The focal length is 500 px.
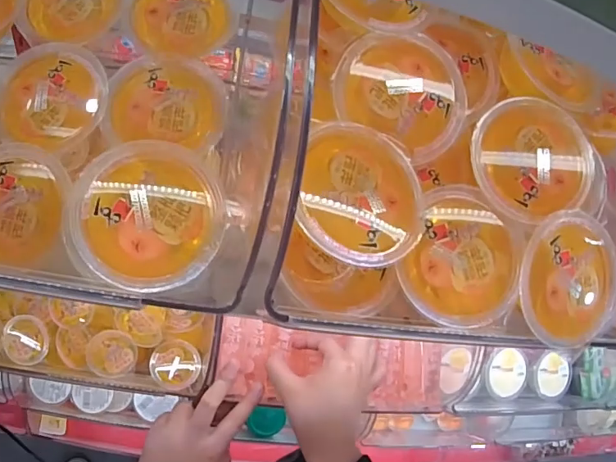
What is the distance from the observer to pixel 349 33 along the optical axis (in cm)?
25.4

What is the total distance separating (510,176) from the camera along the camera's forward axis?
257mm

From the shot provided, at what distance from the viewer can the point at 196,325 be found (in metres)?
0.457

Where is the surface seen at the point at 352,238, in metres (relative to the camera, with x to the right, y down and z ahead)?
(0.020, 0.003, 0.224)

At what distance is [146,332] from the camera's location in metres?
0.424

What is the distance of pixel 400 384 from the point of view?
0.490m

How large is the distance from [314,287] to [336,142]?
0.245ft

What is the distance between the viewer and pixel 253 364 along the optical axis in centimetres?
44.3

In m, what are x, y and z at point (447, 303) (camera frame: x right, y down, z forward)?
(0.070, 0.036, 0.242)

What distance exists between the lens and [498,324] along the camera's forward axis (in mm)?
242

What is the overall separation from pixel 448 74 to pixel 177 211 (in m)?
0.161

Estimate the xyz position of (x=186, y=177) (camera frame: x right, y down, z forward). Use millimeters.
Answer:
(-58, -26, 235)

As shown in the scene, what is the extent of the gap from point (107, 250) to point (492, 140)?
8.16 inches

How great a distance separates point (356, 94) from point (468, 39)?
0.325 feet

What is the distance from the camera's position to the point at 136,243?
218 millimetres

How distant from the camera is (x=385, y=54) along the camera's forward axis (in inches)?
9.97
